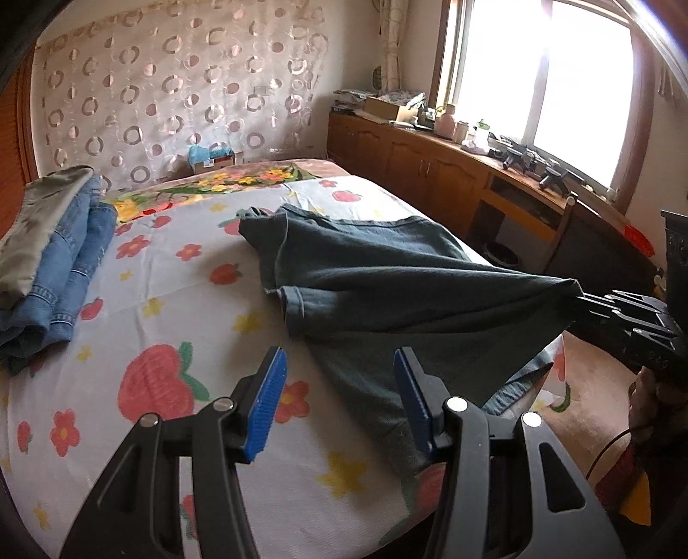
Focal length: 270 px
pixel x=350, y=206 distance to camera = 15.6 inches
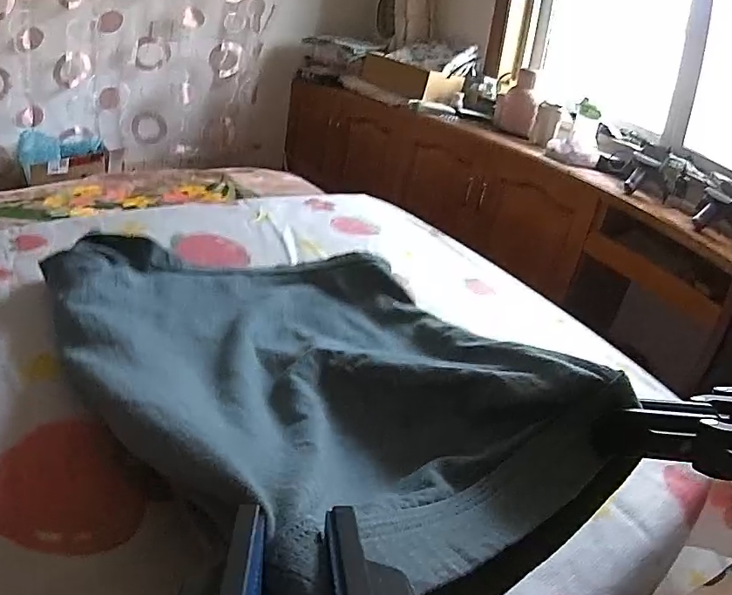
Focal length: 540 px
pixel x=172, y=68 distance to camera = 74.5 inches
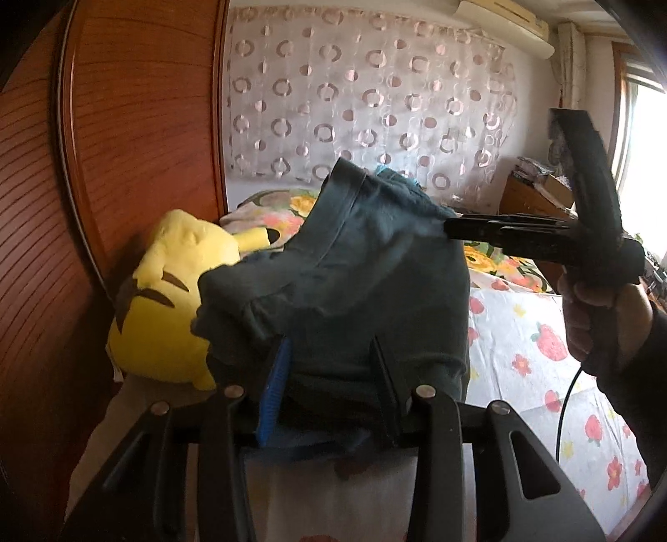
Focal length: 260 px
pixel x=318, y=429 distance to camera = 4.3 inches
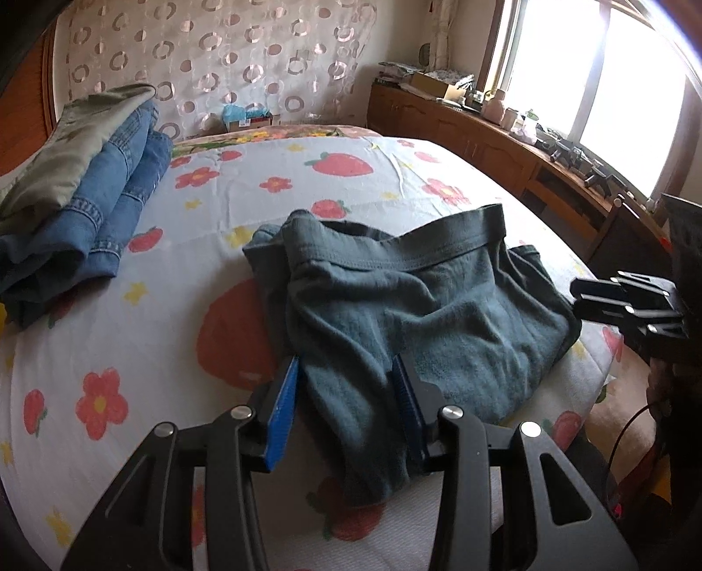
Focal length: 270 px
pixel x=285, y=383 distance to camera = 3.7 inches
